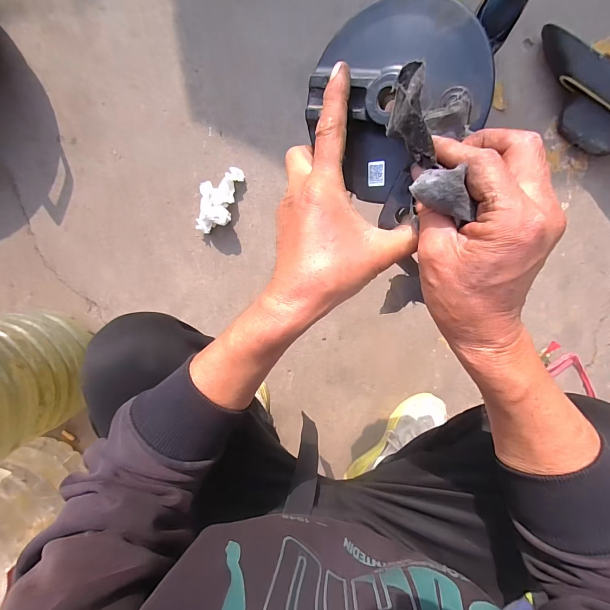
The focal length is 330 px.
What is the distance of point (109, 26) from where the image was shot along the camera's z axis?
1.959ft

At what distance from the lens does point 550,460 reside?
224 mm

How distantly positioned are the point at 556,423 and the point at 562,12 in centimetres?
75.1

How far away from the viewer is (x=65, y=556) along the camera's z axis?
7.85 inches

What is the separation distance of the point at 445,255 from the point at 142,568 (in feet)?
0.895

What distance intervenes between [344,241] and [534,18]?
2.301ft

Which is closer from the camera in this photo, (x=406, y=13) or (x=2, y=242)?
(x=406, y=13)

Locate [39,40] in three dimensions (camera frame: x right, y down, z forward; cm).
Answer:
(-49.2, -49.0, 60.5)

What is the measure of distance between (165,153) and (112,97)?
0.462 ft

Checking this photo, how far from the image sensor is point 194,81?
1.985 feet

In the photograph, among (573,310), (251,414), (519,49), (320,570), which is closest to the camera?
(320,570)

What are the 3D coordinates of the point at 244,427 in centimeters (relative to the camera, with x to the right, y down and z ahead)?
(-6.9, 14.1, 37.3)

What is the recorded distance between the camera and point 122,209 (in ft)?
2.098

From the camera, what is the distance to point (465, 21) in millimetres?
205

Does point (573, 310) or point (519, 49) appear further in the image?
point (573, 310)

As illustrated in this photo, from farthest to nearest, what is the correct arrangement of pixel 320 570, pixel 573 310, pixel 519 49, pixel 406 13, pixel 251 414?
pixel 573 310, pixel 519 49, pixel 251 414, pixel 320 570, pixel 406 13

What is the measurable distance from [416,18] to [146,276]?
604 millimetres

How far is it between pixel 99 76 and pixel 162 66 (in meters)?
0.122

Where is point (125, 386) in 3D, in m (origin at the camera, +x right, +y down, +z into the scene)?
(-0.156, 0.071, 0.283)

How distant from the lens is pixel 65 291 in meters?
0.656

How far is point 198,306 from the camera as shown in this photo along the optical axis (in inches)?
25.94

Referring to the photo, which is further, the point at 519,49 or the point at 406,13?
the point at 519,49

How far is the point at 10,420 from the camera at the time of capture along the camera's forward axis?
45.8cm
